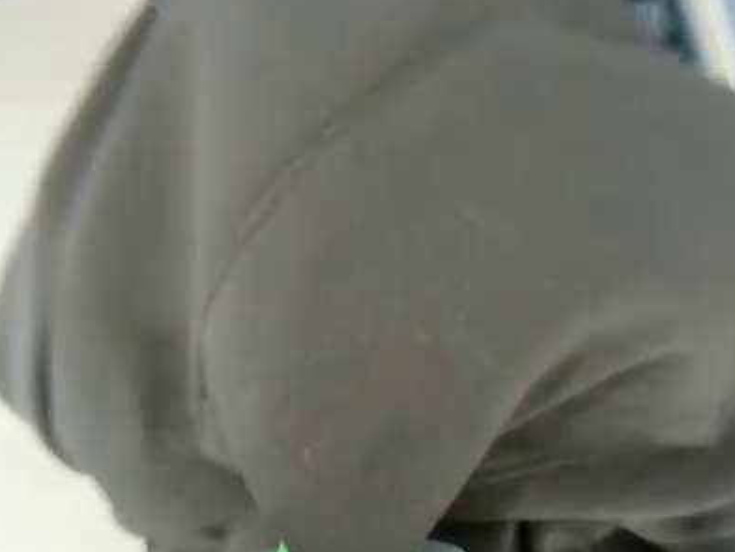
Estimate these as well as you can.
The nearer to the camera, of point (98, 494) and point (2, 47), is point (2, 47).
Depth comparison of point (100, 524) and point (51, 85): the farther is point (100, 524).
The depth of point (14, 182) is 40.7 cm.
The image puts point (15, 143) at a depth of 39.5 cm.
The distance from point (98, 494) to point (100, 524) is 4.0 cm.
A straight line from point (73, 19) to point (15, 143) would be 9.2 cm long.
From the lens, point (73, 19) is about 35.7 cm away.
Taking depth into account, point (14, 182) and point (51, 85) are 7.4 cm apart.
